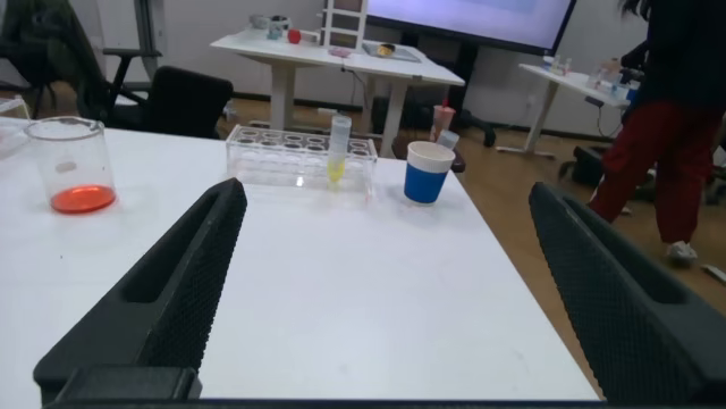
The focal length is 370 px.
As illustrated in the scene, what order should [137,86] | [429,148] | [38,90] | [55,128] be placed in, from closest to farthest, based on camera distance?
[55,128] → [429,148] → [137,86] → [38,90]

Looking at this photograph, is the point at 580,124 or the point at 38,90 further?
the point at 580,124

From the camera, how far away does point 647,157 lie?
1.592 meters

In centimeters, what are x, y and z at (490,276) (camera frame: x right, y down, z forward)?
(17.4, 9.1, 48.9)

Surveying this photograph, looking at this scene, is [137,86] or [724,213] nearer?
[137,86]

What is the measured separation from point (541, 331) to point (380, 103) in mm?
2777

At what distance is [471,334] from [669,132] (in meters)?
1.684

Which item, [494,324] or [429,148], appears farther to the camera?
[429,148]

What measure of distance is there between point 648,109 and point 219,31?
3.061 m

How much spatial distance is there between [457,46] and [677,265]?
222.1 cm

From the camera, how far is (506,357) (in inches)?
14.98

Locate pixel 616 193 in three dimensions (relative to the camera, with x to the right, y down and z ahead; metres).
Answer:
(1.213, -0.070, 1.725)

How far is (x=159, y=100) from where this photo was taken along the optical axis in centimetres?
114.6

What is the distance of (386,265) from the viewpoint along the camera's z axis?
1.575 feet

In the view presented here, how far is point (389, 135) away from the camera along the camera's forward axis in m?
1.928

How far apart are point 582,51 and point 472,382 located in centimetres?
374.9

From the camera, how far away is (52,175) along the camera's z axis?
0.437m

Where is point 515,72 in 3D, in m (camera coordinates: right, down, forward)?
(1.448, -1.266, 3.407)

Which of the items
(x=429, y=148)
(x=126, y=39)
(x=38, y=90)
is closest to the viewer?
(x=429, y=148)

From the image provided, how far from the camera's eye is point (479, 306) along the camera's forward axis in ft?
1.438

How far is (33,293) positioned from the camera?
361 millimetres

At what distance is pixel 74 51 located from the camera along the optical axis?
42.08 inches

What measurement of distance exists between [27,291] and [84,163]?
16.1cm
